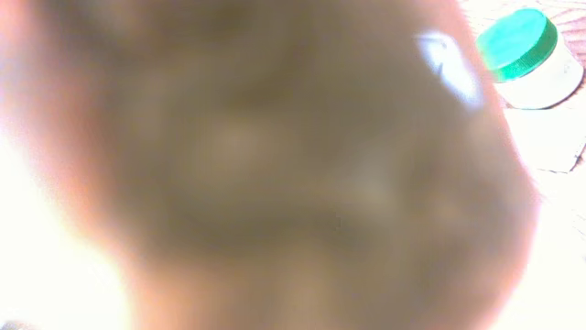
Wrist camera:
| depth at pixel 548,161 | 11.2 inches. |
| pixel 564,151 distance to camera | 10.9 inches. |
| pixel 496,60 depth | 11.0 inches. |
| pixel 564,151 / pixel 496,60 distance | 4.2 inches. |
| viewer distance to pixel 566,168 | 10.6 inches. |
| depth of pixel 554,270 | 9.6 inches. |
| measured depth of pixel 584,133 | 10.6 inches. |
